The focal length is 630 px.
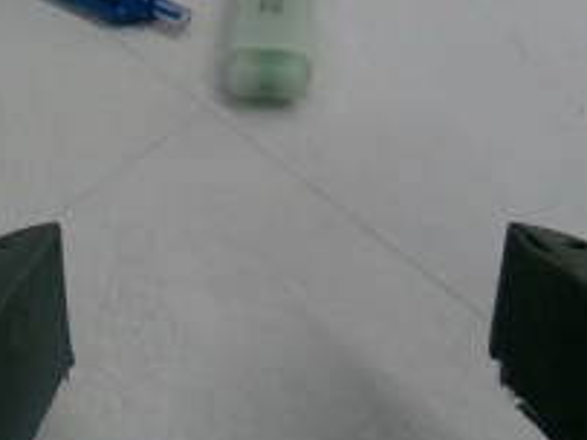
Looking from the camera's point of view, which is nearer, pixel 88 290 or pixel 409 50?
pixel 88 290

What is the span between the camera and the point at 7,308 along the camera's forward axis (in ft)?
0.236

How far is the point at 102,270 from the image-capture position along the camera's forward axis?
14.2 centimetres

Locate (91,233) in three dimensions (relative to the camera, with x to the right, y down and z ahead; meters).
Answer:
(-0.049, 0.003, 0.147)

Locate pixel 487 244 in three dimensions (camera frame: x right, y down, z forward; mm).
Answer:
(46, 6, 157)

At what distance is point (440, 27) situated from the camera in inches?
7.86

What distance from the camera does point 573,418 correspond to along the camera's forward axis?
8.6 cm

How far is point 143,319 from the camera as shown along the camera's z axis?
0.447ft

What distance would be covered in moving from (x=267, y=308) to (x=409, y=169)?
0.181 ft

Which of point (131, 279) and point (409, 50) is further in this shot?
point (409, 50)

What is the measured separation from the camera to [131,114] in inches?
6.65

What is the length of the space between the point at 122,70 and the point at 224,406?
0.333 feet

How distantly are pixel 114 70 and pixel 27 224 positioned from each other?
2.18 inches

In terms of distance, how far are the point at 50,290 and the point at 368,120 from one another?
110 mm

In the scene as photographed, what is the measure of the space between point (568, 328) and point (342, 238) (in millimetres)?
72

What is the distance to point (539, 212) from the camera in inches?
6.44

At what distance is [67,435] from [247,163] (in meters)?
0.079

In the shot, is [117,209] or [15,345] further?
[117,209]

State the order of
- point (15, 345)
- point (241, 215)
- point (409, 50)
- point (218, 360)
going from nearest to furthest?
point (15, 345)
point (218, 360)
point (241, 215)
point (409, 50)

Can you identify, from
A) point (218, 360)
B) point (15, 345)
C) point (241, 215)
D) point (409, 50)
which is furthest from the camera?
point (409, 50)

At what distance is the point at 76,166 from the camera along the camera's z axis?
157 mm

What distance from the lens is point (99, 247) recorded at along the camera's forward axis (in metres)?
0.145

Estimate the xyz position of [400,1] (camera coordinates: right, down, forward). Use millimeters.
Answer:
(33, -69, 205)
